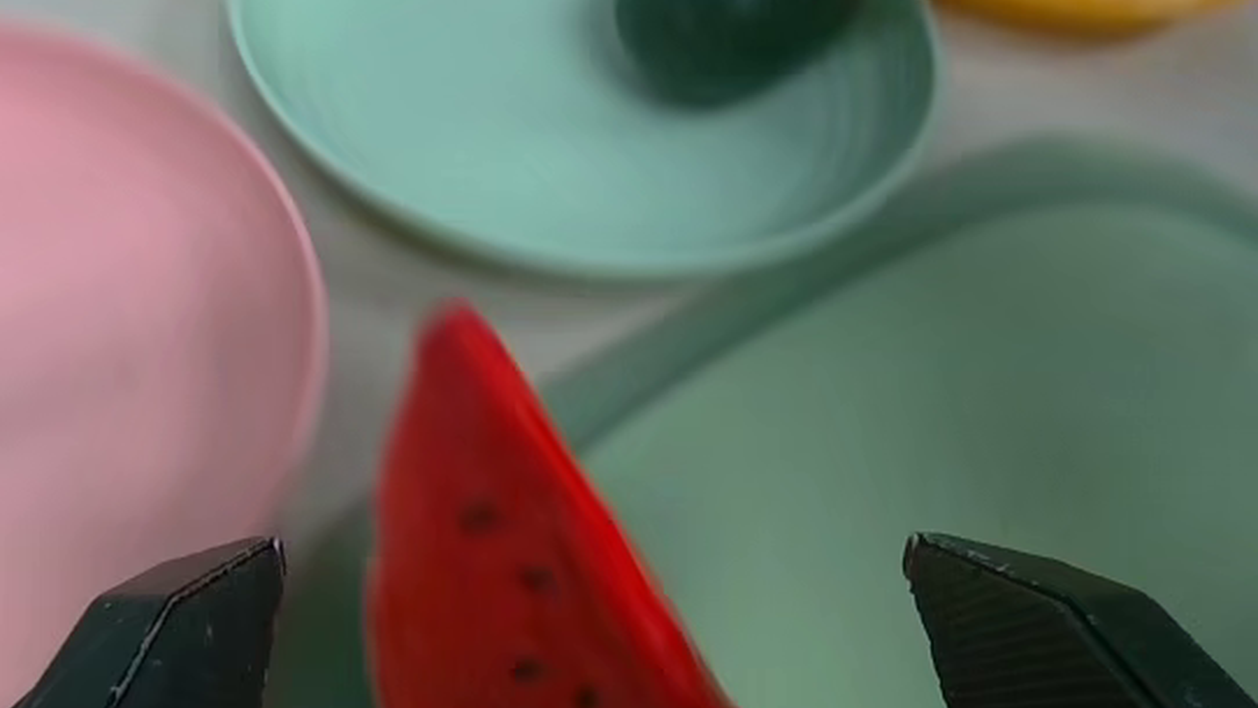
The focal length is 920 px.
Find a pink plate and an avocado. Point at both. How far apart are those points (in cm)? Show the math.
Pink plate: pixel (47, 295), depth ≈ 21.2 cm
Avocado: pixel (718, 17), depth ≈ 22.9 cm
Gap in the image plane ≈ 17.7 cm
Depth gap = 22.9 − 21.2 = 1.7 cm
Total distance = √(gap in the image plane² + depth gap²) = √(17.7² + 1.7²) = 17.8 cm
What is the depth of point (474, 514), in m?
0.13
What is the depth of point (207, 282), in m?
0.21
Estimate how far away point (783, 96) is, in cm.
26.1
